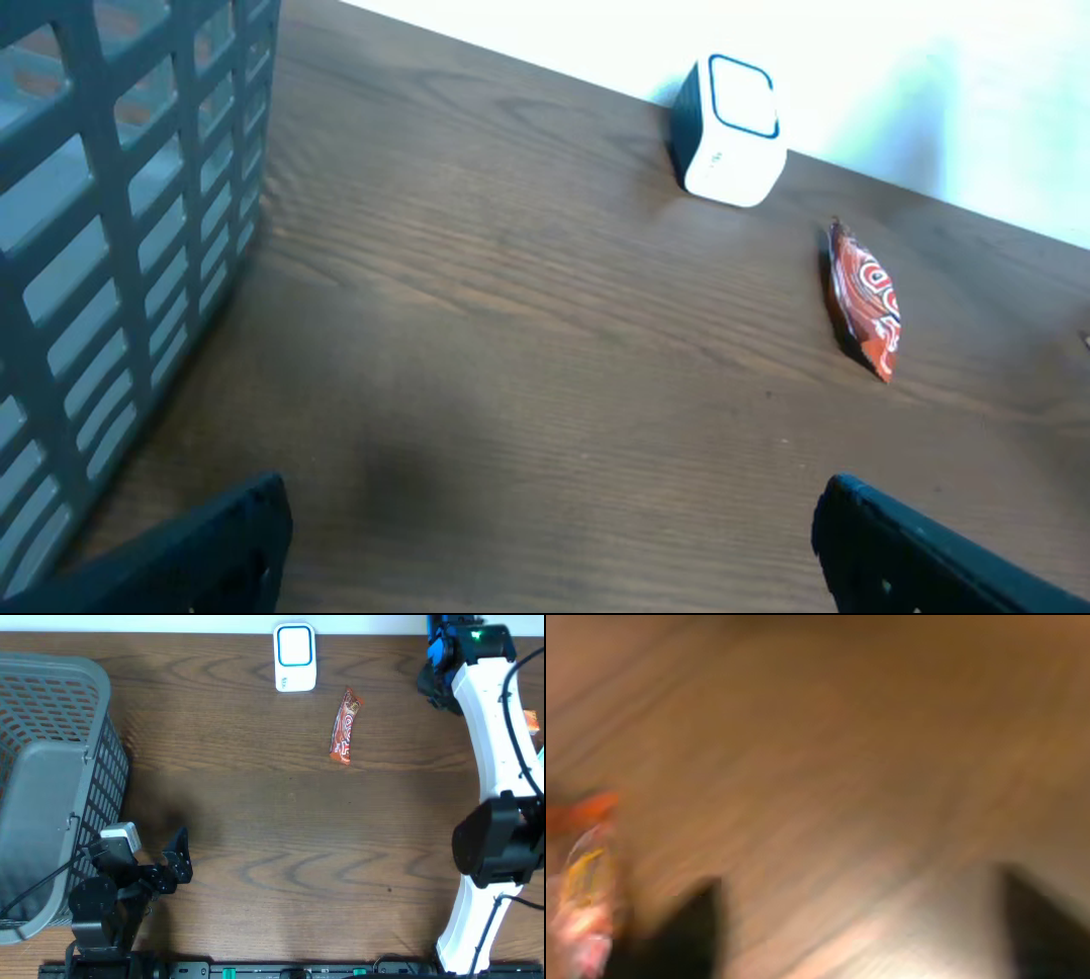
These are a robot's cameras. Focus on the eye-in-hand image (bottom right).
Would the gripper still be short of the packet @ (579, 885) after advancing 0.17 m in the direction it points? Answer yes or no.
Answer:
No
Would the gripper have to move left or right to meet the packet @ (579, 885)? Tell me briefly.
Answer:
Relative to the end effector, the packet @ (579, 885) falls on the left.
